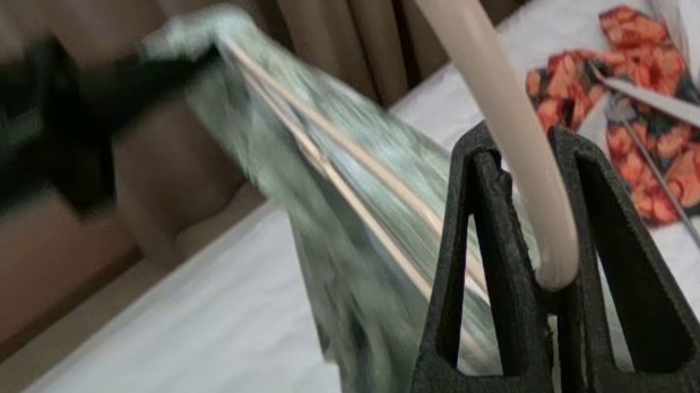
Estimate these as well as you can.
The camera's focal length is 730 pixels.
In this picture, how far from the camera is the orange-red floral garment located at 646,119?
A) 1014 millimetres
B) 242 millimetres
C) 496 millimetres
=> A)
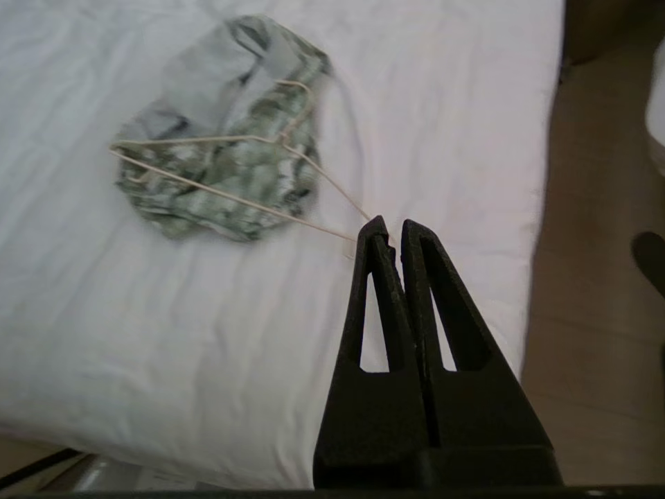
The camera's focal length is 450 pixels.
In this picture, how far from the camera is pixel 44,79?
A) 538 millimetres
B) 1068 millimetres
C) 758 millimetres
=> C)
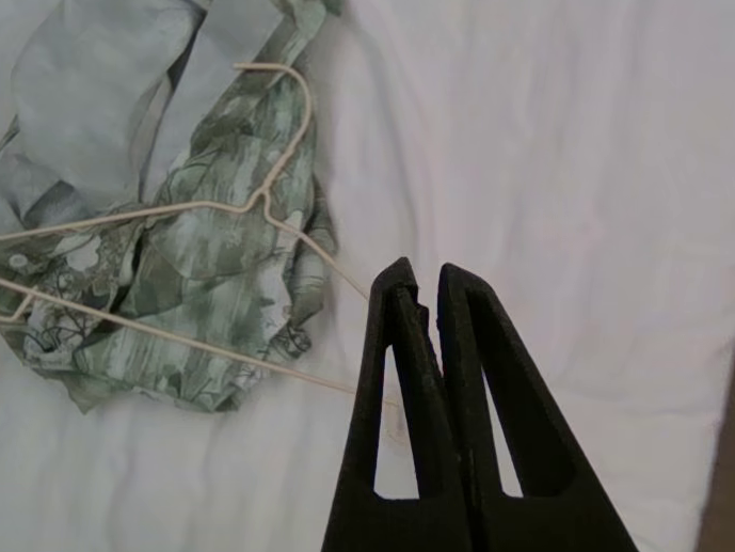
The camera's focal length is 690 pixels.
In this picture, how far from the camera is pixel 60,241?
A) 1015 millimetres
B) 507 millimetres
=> B)
